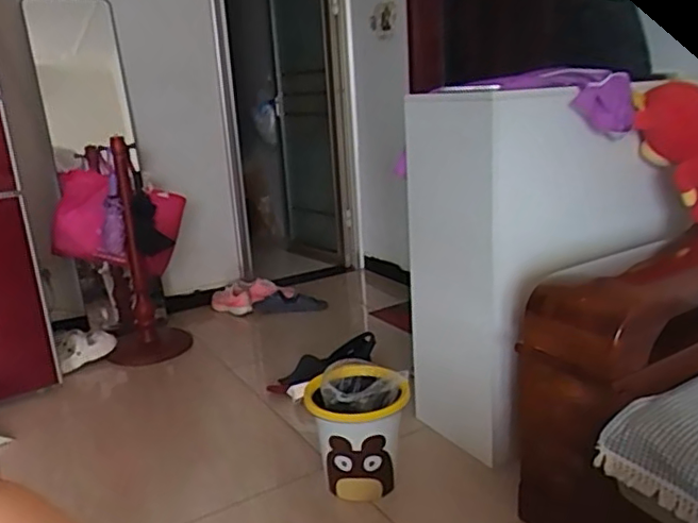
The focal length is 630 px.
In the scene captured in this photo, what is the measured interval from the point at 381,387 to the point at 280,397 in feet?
2.005

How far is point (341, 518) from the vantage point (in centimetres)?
154.0

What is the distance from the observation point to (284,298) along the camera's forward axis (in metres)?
2.827

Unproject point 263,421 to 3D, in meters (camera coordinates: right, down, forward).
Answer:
(-0.274, 0.512, 2.005)

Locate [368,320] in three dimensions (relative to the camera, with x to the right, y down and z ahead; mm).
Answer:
(83, 249, 2639)

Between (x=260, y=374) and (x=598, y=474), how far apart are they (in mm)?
1353

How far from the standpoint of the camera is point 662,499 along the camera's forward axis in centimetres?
102.3

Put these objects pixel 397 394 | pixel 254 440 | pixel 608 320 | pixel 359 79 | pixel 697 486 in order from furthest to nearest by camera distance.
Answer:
pixel 359 79
pixel 254 440
pixel 397 394
pixel 608 320
pixel 697 486

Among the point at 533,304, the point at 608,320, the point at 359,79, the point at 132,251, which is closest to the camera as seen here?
the point at 608,320

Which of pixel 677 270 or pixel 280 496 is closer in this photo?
pixel 677 270

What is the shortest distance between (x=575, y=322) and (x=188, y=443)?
4.641 feet

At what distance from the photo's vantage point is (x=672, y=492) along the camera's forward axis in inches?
39.75

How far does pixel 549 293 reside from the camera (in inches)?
48.06

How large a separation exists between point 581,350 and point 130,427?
1734 mm

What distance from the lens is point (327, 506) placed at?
156.6cm

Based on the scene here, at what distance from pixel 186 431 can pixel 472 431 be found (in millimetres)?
1002

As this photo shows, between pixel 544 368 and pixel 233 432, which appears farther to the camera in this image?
pixel 233 432

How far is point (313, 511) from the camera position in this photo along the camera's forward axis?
1573mm

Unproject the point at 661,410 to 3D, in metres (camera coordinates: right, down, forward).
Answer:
(0.547, 0.262, 1.090)

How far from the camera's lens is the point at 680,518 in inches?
39.47

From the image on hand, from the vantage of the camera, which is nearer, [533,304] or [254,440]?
[533,304]

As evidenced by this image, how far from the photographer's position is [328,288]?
297.7cm

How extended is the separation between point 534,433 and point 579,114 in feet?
2.326
